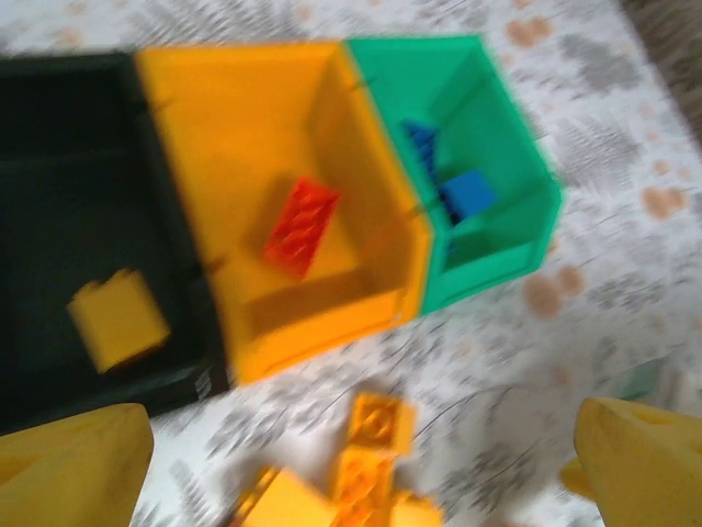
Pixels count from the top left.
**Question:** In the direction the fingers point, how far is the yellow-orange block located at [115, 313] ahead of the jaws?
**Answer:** Looks like 0.114 metres.

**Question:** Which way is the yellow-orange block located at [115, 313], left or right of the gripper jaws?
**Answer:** Left, that's it.

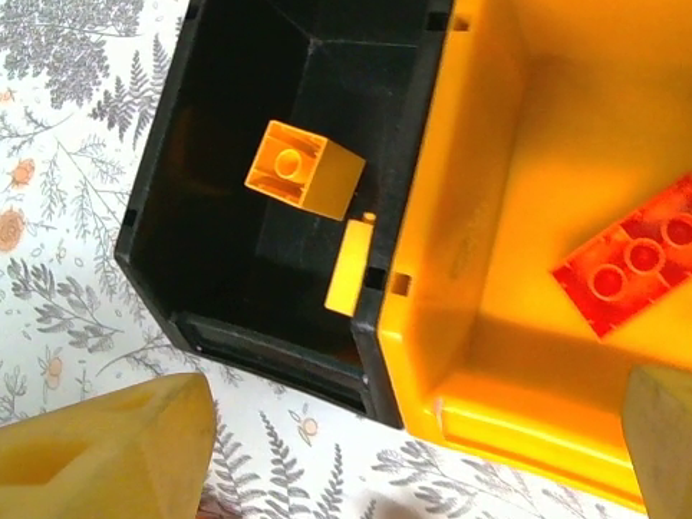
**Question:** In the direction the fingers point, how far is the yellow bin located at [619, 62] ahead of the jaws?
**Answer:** Looks like 0.168 metres.

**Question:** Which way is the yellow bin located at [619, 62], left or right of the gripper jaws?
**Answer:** Right, that's it.

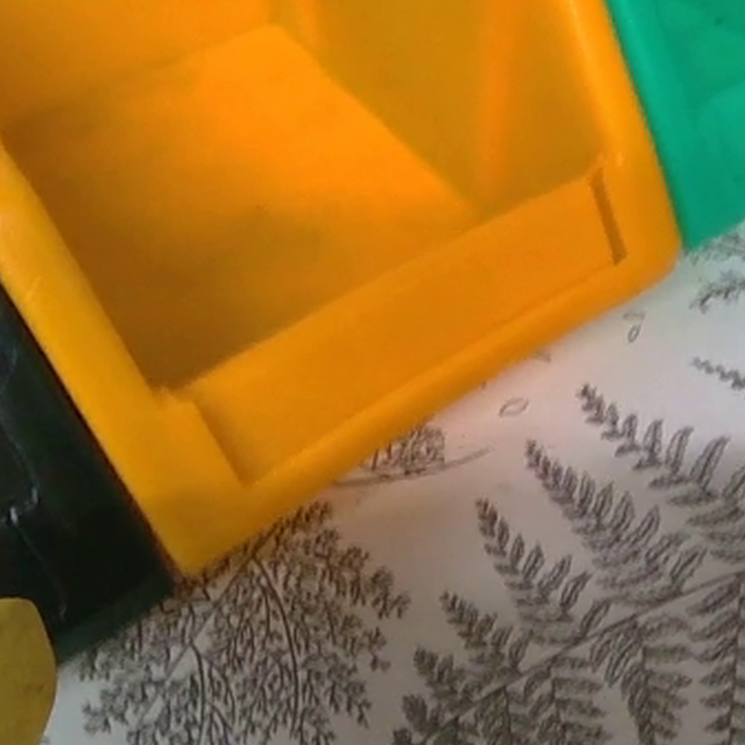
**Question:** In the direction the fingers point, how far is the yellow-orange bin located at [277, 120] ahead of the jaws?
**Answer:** Looks like 0.186 metres.

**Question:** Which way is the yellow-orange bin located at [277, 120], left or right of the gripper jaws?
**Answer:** Left, that's it.

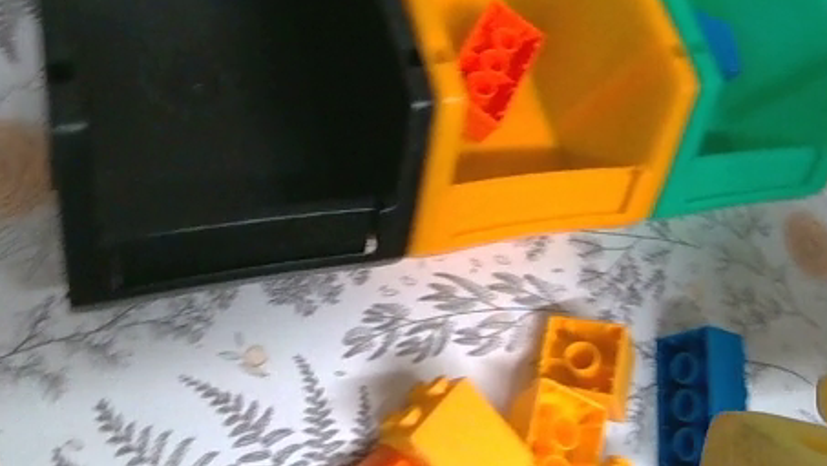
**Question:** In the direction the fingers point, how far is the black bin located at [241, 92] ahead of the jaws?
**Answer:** Looks like 0.218 metres.

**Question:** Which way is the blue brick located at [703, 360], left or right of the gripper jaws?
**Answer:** Right, that's it.

